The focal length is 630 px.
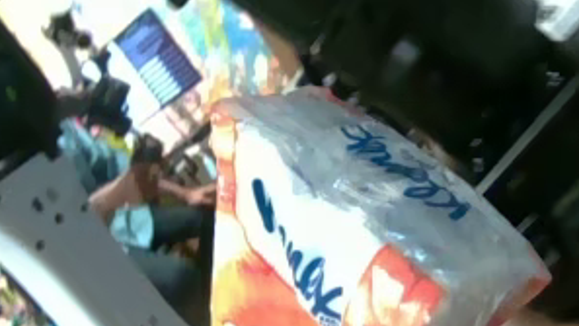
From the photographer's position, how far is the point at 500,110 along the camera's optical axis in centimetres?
18.1

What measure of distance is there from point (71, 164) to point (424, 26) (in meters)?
0.303

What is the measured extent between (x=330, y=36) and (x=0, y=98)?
26.5 centimetres

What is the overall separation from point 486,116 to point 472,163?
0.015 m

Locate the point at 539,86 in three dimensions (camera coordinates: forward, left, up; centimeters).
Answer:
(17.4, -7.2, 2.2)

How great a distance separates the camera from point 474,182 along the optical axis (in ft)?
0.583

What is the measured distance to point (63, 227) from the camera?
15.76 inches

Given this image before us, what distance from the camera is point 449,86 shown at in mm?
181

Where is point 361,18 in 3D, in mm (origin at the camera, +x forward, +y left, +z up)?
(177, -21, 41)

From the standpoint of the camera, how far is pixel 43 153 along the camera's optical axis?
39.9cm

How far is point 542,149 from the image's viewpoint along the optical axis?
164 mm

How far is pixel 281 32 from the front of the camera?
185 millimetres

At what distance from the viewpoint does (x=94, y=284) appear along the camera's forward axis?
0.409 m

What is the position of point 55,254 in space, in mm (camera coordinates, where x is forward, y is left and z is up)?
(393, 134, -53)

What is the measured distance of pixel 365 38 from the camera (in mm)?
179

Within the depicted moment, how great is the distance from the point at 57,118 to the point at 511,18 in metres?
0.311
